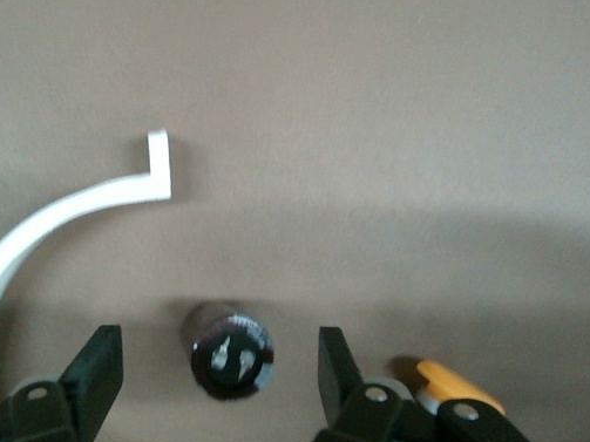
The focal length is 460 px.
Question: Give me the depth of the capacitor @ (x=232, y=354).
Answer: About 15.2 centimeters.

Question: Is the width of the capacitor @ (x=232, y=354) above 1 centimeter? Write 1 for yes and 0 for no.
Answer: 1

